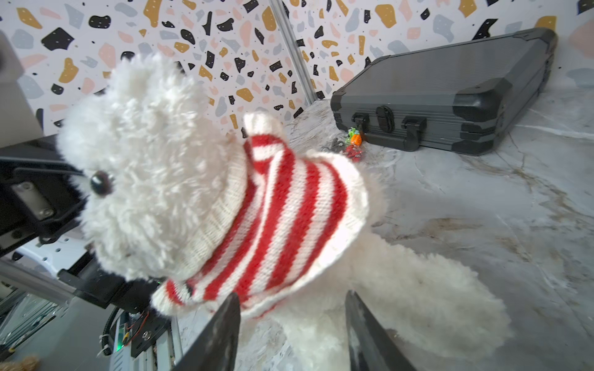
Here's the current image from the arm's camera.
**Hey, is the teddy bear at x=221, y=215 off to the left of your fingertips?**
yes

**Looking at the picture, is the dark grey case at x=446, y=97 to the right or to the left of the fingertips?**
right

**To put the dark grey case at x=446, y=97 at the teddy bear, which way in the frame must it move? Answer with up or down.**
down

**If the sweater at x=298, y=223 stays put, which way does the dark grey case at x=446, y=97 go to reach it, right or left?**
left

**If the sweater at x=298, y=223 is the reference, is the dark grey case at x=446, y=97 closer to the camera or farther away?**
farther

**Suppose the gripper extends 50 mm forward. Do the fingertips end up beyond the point level with the teddy bear?**
yes

**Tell me whether the sweater at x=298, y=223 needs to go down or up in the image to reach the dark grey case at x=446, y=97.**
up

